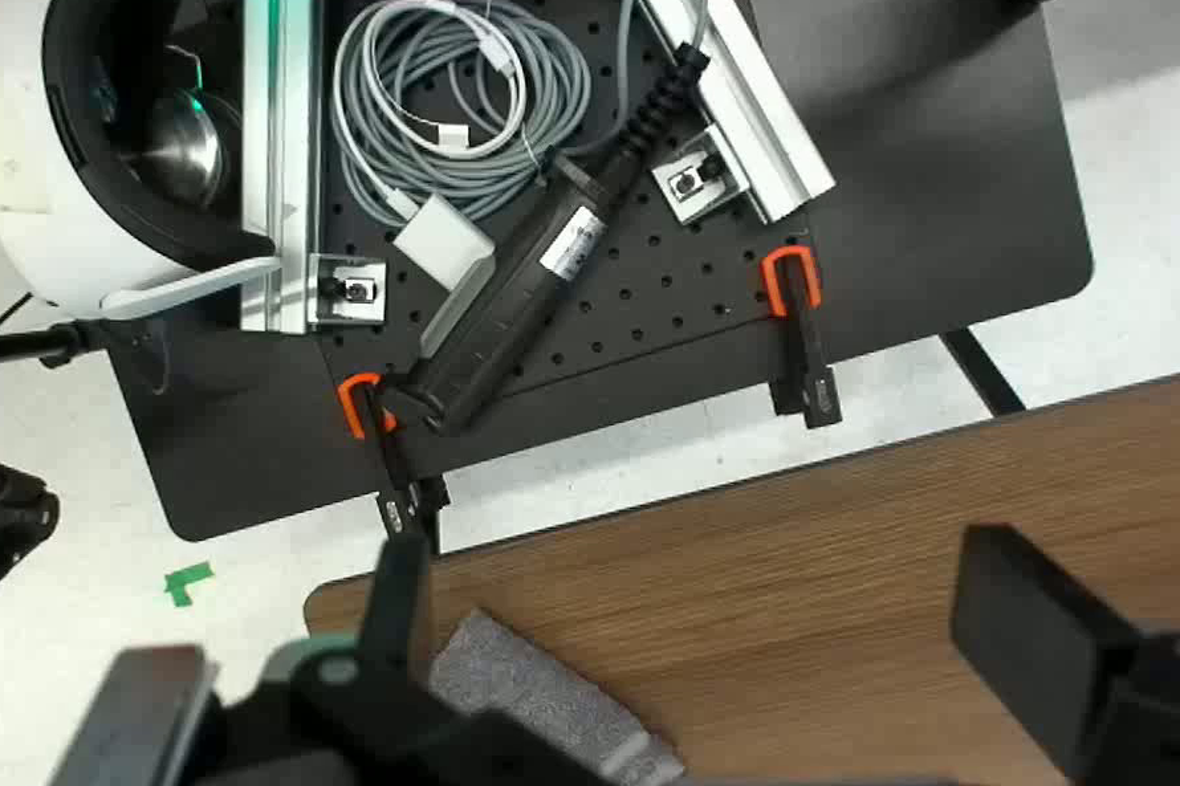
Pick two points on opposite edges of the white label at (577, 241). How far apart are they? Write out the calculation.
Physical size ≈ 3.9 cm
Opposite edges: (554, 272), (596, 217)
Size in the image = √((596 − 554)² + (272 − 217)²) = 69 px
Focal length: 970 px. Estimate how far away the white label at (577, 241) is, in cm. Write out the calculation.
Distance = focal length × physical size / size in the image = 970 × 3.9 / 69 = 54.8 cm
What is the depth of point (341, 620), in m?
0.670
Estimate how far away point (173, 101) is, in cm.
57.5
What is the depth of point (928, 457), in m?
0.592
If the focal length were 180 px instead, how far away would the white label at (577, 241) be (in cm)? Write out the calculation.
Distance = focal length × physical size / size in the image = 180 × 3.9 / 69 = 10.2 cm
